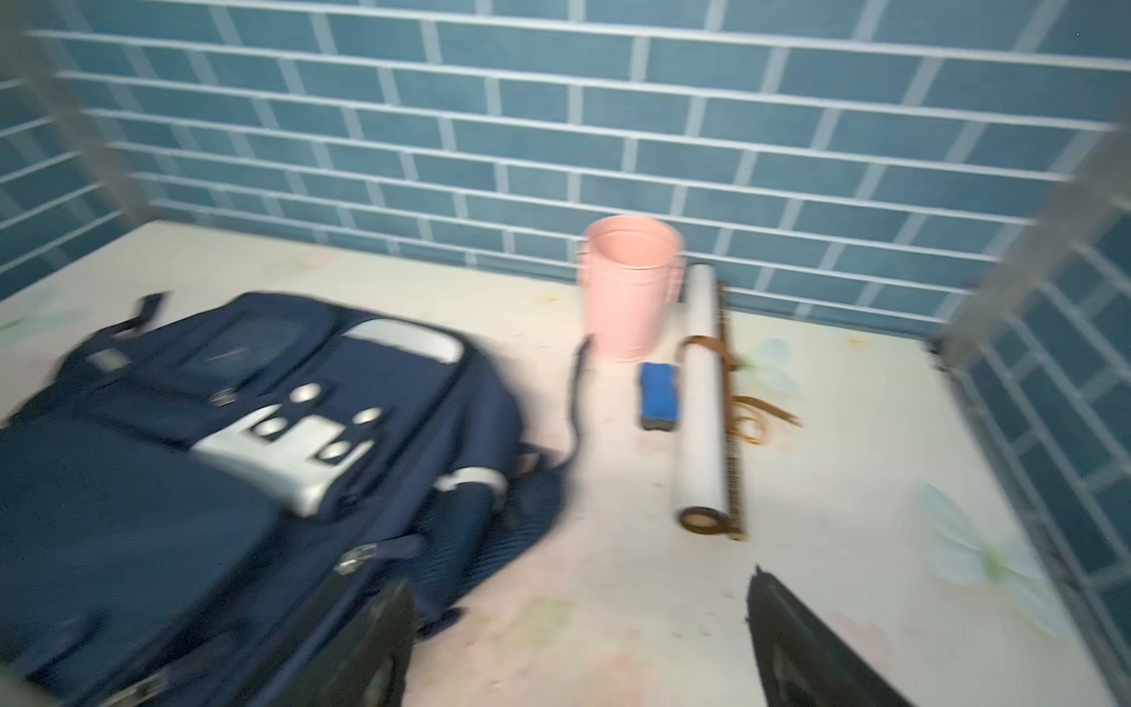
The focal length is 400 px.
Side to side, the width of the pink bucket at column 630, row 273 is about 10 cm.
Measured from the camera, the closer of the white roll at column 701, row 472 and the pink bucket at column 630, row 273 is the white roll.
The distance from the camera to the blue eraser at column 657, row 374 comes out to 41 cm.
